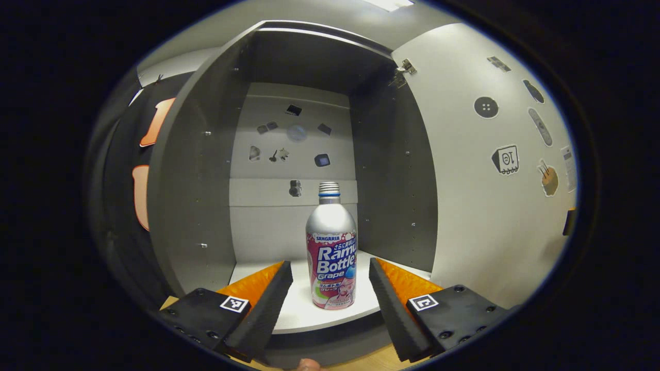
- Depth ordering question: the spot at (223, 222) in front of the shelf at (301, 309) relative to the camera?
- no
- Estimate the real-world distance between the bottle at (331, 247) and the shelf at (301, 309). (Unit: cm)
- It comes to 12.2 cm.
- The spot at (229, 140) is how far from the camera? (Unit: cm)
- Somewhere near 31.7 cm.
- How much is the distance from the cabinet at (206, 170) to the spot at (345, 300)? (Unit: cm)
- The distance is about 28.2 cm.
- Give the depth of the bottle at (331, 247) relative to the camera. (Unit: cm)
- 17.6 cm, roughly.
